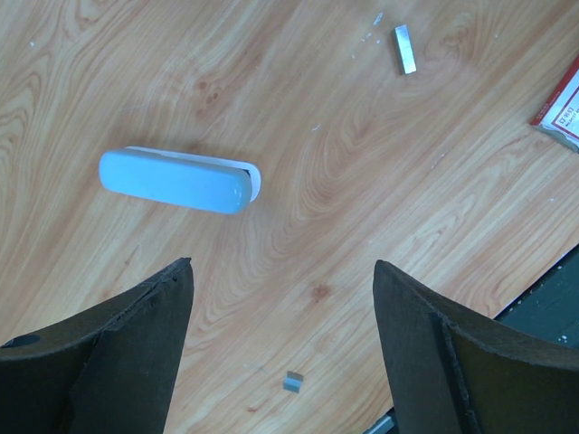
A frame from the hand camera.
Looking at this photo, is the spot at pixel (495, 232) or the spot at pixel (356, 412) farther from where the picture was taken? Reply in plain English.
The spot at pixel (356, 412) is farther.
Does the gap between the lens and the spot at pixel (466, 24) exceed 0.5 meters?
No.
The spot at pixel (528, 325) — depth? Measure in m. No need to be exact. Reply in plain English.
About 0.30 meters from the camera.
